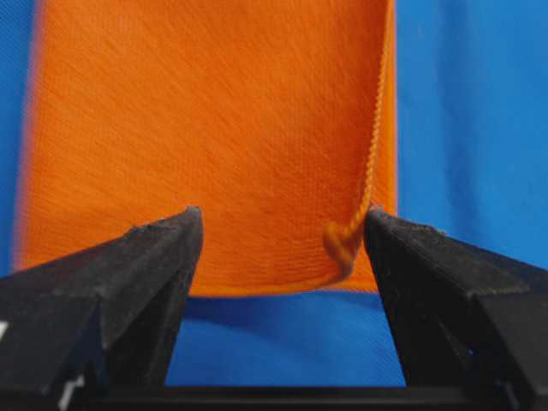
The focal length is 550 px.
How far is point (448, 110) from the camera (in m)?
0.223
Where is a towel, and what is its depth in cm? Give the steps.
Location: (213, 128)
Endpoints: (27, 148), (395, 148)
Apparent span = 395 - 27 = 368 px
Actual span: about 14.3 cm
Depth = focal length * actual span / apparent span = 550 * 14.3 / 368 = 21.4 cm
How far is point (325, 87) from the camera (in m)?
0.215
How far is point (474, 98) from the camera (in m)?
0.224
